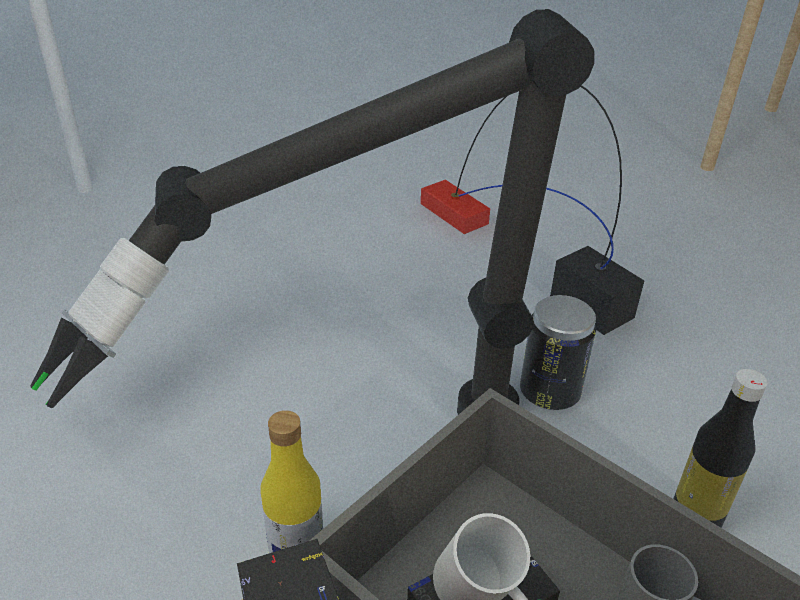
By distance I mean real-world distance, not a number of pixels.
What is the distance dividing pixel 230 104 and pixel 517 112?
1177 millimetres

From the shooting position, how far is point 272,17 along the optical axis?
7.548 ft

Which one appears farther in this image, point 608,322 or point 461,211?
point 461,211

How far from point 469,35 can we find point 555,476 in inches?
63.53

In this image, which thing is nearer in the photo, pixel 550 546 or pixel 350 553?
pixel 350 553

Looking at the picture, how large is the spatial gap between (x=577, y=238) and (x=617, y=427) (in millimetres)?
456

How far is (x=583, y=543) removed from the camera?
2.975ft

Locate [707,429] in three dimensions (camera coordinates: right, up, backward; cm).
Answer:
(32.9, -13.8, -84.6)

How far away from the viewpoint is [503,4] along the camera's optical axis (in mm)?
2440

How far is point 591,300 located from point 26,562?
32.48 inches

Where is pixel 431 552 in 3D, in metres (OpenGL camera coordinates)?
(0.036, -0.285, -0.893)

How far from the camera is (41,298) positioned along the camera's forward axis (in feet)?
4.08

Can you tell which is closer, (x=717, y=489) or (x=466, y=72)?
(x=466, y=72)

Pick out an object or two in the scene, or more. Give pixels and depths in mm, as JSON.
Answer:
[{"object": "jar", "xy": [558, 352], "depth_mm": 1007}]

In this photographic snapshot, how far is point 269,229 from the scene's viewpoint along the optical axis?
1.42 meters

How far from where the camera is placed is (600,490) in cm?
86.8

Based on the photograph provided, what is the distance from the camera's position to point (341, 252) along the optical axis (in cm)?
136.3

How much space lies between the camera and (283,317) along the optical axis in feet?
4.00
